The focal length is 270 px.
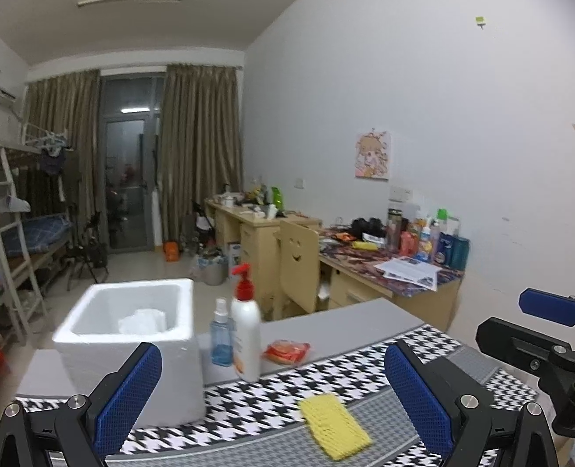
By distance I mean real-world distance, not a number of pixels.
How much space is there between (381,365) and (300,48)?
8.945 feet

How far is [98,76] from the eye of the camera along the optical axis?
2.572 meters

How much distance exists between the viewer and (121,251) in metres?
3.411

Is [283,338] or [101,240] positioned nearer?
[283,338]

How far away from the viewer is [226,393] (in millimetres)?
363

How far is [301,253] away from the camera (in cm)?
129.1

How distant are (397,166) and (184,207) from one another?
9.594ft

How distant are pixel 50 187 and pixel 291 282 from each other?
11.494 ft

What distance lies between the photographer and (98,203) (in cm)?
307.5

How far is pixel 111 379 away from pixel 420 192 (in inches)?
58.75

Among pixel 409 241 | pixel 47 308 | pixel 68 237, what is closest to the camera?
pixel 409 241

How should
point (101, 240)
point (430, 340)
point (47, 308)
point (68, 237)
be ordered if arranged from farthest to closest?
1. point (101, 240)
2. point (68, 237)
3. point (47, 308)
4. point (430, 340)

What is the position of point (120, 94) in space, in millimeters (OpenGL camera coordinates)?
(-2321, 2081, -2961)

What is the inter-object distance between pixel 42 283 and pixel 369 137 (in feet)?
10.739

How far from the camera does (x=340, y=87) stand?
1804 mm

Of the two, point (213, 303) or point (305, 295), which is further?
point (213, 303)

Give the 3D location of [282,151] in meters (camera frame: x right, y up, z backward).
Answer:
(-0.043, 0.854, -2.706)

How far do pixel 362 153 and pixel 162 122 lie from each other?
286.4 centimetres

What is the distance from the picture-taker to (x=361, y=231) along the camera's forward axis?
1437 millimetres

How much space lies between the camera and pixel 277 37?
2.590 meters

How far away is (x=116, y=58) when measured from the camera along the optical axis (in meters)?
2.652

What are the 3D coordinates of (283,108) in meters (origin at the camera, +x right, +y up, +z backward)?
(-0.031, 1.325, -2.630)

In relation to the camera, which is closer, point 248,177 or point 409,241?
point 409,241
